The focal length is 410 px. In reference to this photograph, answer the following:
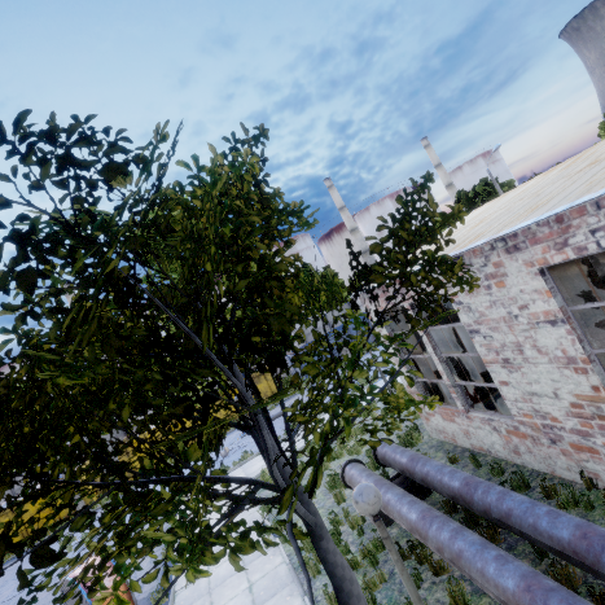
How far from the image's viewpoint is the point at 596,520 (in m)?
7.48

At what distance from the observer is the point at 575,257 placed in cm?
616

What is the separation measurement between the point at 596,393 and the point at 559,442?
1.85m

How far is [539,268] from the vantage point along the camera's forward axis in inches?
271

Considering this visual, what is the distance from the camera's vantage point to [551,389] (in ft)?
26.0

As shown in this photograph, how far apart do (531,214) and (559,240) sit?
843mm

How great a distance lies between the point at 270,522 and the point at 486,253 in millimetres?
10554

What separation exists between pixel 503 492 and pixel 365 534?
441cm

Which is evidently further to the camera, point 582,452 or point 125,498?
point 582,452

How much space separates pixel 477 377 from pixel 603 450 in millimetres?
6444

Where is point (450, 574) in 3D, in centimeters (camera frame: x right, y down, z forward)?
(264, 482, 798)

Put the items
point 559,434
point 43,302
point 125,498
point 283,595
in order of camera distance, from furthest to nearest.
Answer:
point 283,595, point 559,434, point 125,498, point 43,302

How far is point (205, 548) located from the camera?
4113 millimetres

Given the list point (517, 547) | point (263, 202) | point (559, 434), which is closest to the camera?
point (263, 202)

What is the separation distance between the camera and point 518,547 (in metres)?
7.77

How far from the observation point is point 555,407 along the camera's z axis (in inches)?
318

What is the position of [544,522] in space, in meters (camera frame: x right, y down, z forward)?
(3.38, 3.03, 6.16)

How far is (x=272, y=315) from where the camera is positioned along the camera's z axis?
12.5ft

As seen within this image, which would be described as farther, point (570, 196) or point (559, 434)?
point (559, 434)

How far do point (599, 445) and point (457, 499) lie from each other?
2.62m

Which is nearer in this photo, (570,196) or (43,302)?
(43,302)

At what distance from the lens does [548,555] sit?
7183 mm

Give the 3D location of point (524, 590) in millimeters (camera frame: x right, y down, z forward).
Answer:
(2643, 3394, 5343)
